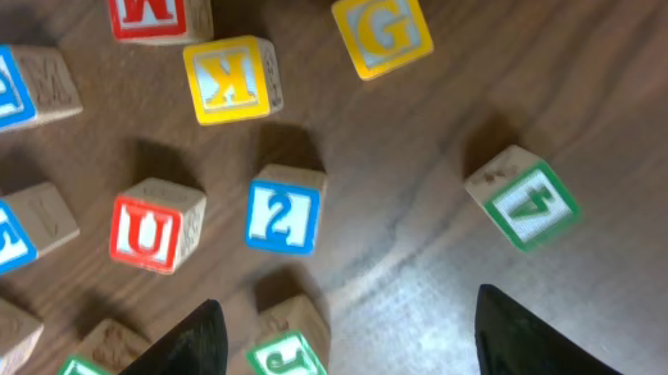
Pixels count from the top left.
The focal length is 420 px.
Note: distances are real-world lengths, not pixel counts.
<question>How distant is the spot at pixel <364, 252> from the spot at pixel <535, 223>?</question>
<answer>3.2 inches</answer>
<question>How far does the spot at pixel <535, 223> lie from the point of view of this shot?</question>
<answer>6.7 inches</answer>
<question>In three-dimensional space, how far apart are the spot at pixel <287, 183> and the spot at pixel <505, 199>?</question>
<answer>3.5 inches</answer>
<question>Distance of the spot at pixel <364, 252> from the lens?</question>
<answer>8.3 inches</answer>
